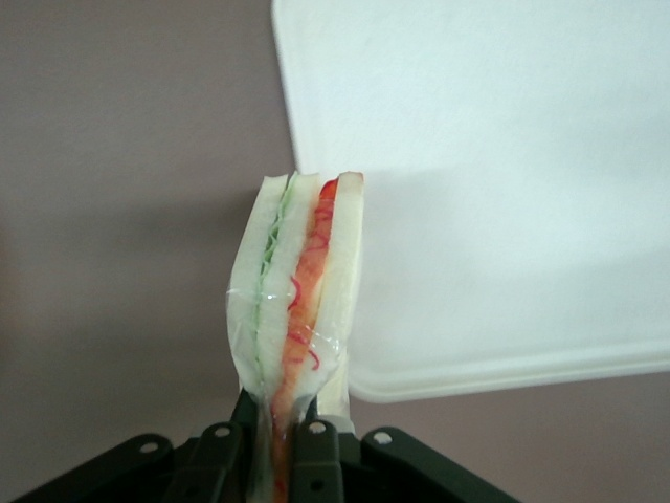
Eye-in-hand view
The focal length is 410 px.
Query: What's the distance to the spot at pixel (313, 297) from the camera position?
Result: 144 mm.
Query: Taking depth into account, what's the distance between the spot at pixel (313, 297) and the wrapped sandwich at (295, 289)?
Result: 7 mm.
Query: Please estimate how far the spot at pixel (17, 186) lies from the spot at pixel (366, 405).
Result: 263 mm.
